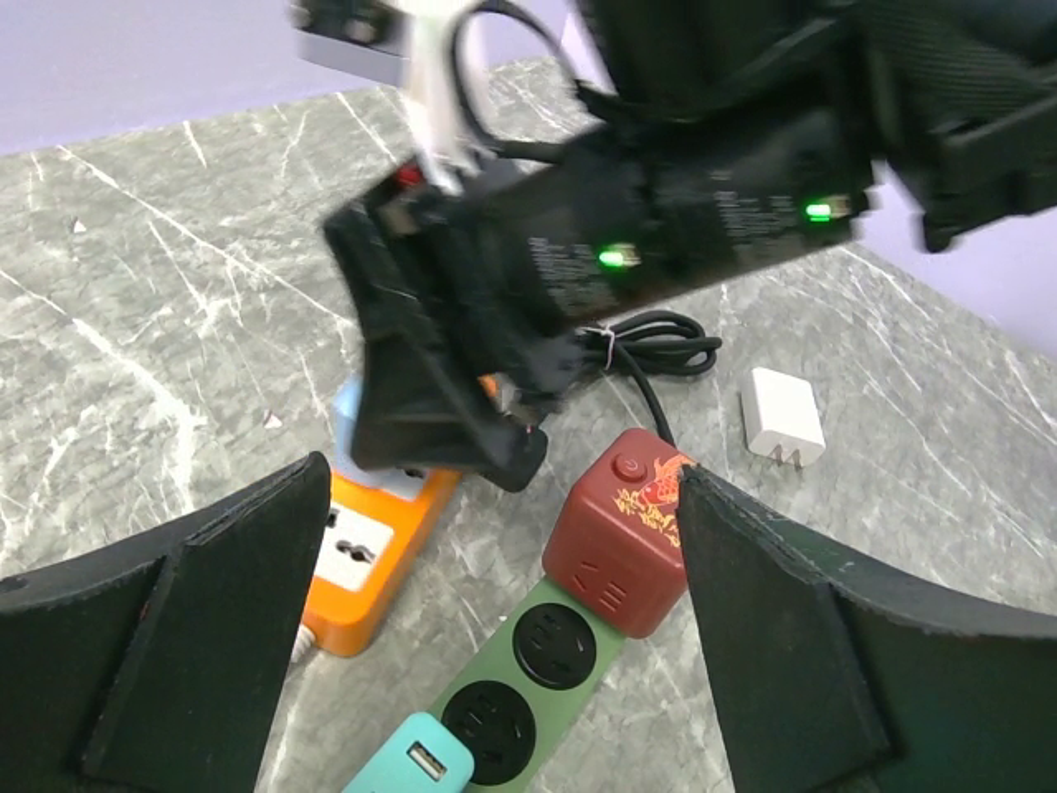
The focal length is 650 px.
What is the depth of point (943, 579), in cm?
39.4
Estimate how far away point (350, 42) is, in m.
0.191
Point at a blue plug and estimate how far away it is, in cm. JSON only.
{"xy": [423, 759], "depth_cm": 19.1}
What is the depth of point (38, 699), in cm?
6.3
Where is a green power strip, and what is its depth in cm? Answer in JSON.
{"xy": [555, 709], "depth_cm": 25.6}
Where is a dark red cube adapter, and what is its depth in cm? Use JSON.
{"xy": [615, 554], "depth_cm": 24.9}
